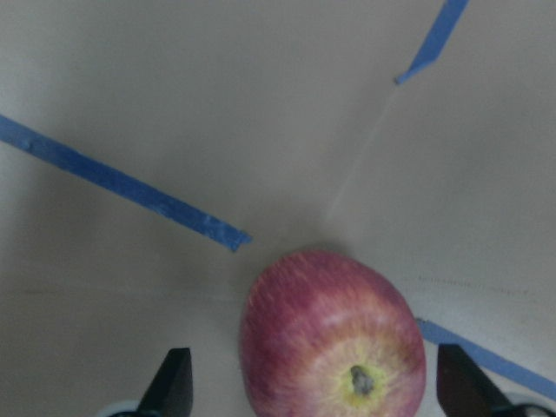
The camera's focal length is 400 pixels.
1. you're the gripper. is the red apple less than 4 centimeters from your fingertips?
Yes.
